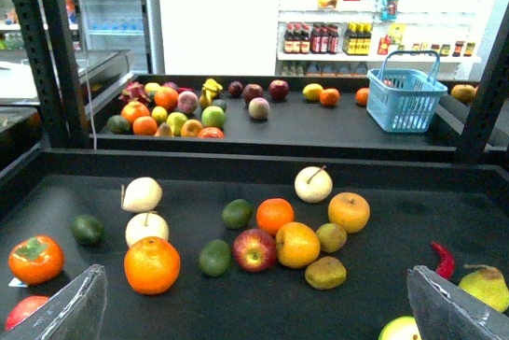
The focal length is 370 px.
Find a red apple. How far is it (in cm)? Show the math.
Pixel: (254, 247)
Opposite edges: (232, 250), (275, 250)
Apparent span = 275 - 232 = 43 px
True span ≈ 8.1 cm
Depth = focal length · true span / apparent span = 370 · 8.1 / 43 = 69.7 cm
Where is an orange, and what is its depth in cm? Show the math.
Pixel: (152, 261)
Opposite edges: (152, 236), (152, 294)
Apparent span = 294 - 236 = 58 px
True span ≈ 9.9 cm
Depth = focal length · true span / apparent span = 370 · 9.9 / 58 = 63.2 cm
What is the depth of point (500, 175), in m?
0.944
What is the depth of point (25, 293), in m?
0.663
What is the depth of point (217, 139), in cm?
121.0
